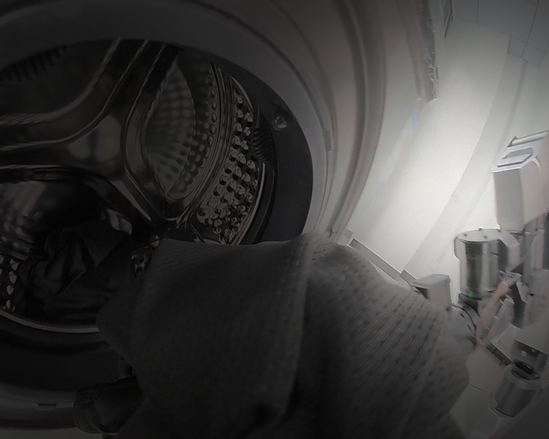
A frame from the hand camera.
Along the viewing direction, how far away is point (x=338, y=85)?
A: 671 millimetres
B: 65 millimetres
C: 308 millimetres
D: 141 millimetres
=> D
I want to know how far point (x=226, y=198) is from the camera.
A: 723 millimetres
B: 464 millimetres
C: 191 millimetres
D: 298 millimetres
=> B
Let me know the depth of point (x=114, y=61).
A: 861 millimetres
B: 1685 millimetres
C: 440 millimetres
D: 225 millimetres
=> D
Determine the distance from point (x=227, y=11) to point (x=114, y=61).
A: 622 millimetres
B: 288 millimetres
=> B
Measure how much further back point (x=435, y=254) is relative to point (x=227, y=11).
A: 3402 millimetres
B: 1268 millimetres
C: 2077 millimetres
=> C
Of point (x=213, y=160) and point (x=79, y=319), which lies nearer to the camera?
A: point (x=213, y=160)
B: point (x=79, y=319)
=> B
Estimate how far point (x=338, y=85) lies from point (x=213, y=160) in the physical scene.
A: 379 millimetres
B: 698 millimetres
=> A
